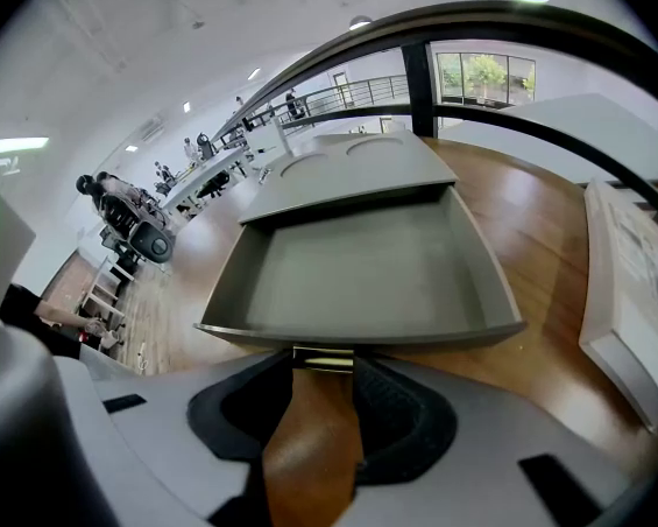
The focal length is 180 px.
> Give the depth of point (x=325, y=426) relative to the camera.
9.8 cm
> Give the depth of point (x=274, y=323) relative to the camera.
12.2 cm
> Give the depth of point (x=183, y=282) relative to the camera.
25.8 cm
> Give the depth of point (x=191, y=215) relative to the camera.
281.8 cm
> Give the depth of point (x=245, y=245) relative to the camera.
18.8 cm
